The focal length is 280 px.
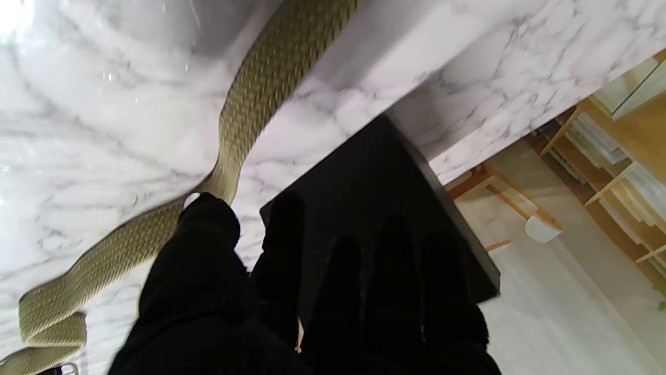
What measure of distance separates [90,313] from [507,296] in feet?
2.027

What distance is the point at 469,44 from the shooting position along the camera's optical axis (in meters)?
0.188

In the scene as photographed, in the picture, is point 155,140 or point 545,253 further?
point 545,253

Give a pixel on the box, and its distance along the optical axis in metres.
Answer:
(374, 198), 0.210 metres

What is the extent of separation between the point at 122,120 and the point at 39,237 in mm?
115

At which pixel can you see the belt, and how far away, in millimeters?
(260, 88), 134 millimeters

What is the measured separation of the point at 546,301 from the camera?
0.476m

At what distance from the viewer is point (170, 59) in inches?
4.64

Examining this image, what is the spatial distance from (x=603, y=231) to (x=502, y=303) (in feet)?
0.671

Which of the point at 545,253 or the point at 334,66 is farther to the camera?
the point at 545,253

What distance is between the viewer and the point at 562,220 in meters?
0.497

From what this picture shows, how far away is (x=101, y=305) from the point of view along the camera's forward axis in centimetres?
31.3

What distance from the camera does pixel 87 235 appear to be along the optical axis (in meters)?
0.197

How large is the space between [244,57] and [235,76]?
1.1cm

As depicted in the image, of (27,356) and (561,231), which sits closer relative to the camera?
(27,356)

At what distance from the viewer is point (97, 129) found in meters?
0.131

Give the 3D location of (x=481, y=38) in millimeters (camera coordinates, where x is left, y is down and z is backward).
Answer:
(-103, -107, -188)

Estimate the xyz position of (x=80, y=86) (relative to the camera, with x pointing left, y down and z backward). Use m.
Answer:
(0.099, -0.045, -0.113)

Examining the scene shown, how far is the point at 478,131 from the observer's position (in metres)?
0.326
